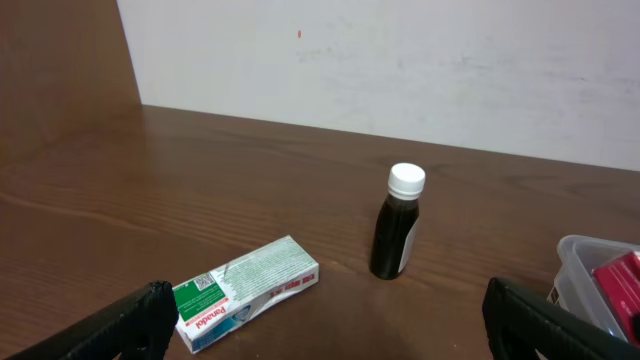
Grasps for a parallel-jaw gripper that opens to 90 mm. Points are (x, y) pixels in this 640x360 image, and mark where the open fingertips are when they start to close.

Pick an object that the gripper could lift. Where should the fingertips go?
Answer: [[384, 181], [422, 224]]

